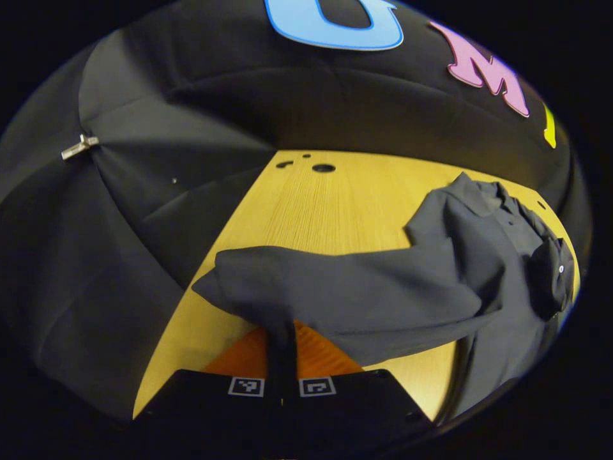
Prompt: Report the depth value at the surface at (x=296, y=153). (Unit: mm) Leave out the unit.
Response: 558

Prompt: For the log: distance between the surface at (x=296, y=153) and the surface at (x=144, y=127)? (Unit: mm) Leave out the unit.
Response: 428

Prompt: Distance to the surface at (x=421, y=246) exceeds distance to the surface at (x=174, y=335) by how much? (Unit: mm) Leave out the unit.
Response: 84

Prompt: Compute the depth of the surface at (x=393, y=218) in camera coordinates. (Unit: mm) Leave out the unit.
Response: 315

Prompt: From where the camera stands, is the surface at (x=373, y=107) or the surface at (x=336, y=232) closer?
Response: surface at (x=336, y=232)

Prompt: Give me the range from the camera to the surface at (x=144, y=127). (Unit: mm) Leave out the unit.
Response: 311

